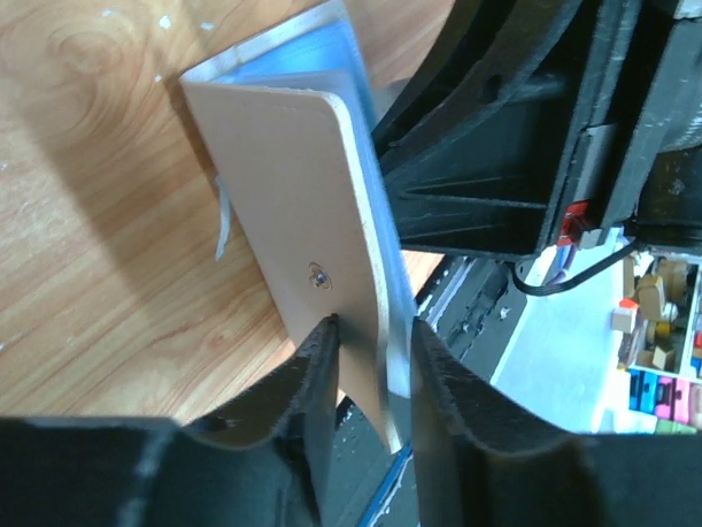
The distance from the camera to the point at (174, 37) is 0.148 meters.
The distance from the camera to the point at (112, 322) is 0.143 meters.
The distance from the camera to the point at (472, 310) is 0.336 meters.
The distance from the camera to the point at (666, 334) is 4.182 meters.
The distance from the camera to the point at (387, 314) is 0.128 meters.
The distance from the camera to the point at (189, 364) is 0.164 meters.
